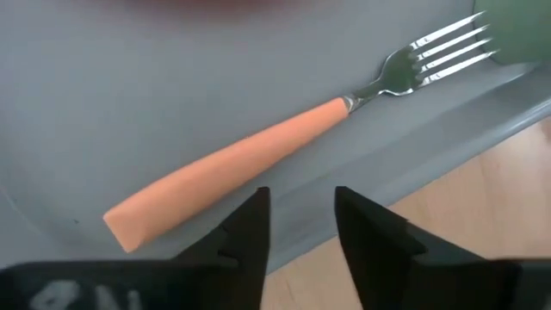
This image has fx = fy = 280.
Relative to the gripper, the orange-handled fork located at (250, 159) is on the left.
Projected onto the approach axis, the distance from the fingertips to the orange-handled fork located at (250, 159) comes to 0.012 metres.
